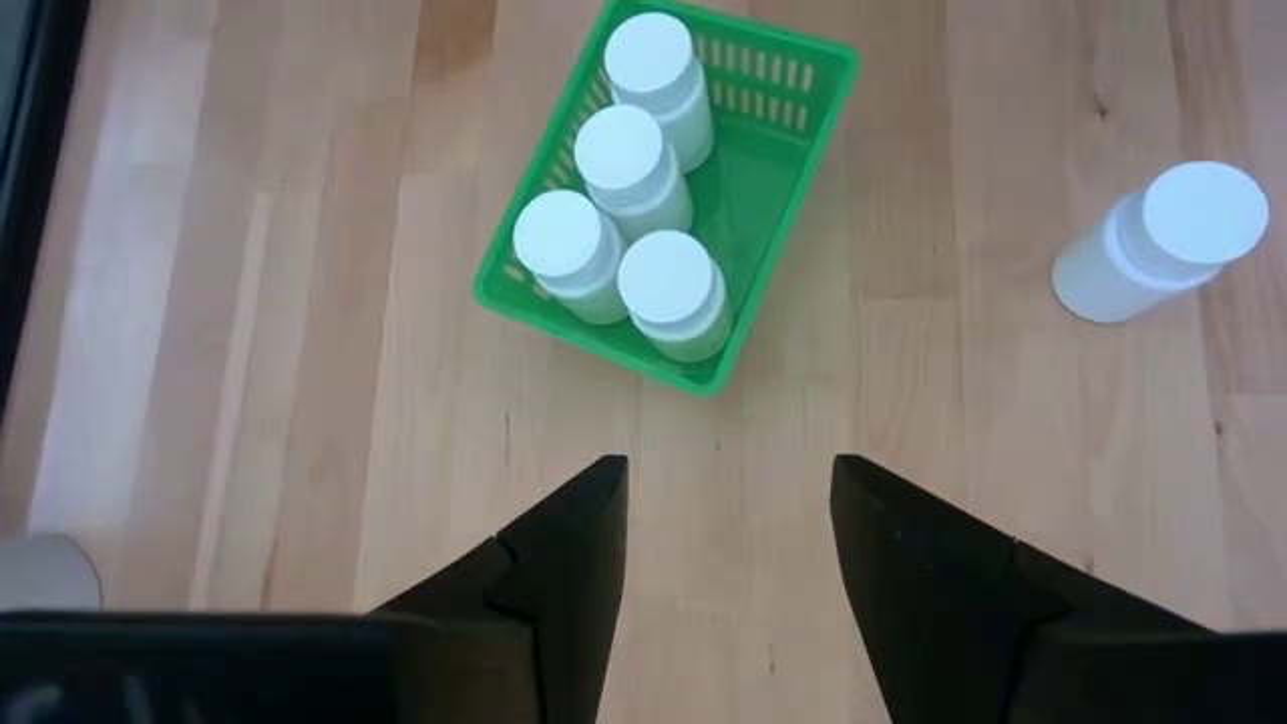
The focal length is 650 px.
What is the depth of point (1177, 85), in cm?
28.9
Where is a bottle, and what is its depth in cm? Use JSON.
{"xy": [1187, 224], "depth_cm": 21.5}
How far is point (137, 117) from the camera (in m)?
0.400
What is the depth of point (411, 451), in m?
0.327
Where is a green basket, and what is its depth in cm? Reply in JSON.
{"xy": [779, 71], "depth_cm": 28.5}
